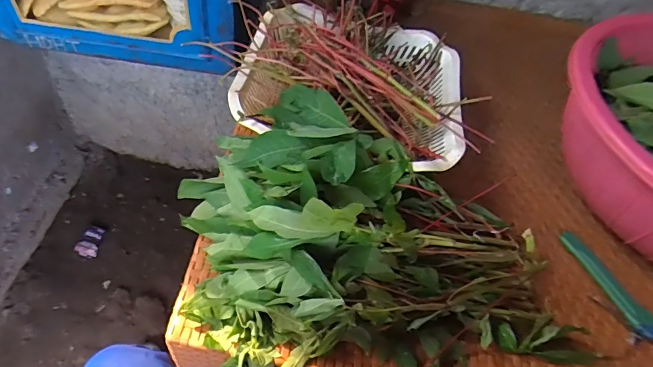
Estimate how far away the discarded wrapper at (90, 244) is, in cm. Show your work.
Opposite edges: (95, 225), (83, 257)
Real size ~ 10.3 cm
Size in pixels = sqrt((95 - 83)**2 + (257 - 225)**2) = 34 px
Focal length ~ 420 px
Distance from the camera = focal length * real size / size in pixels = 420 * 10.3 / 34 = 127.2 cm
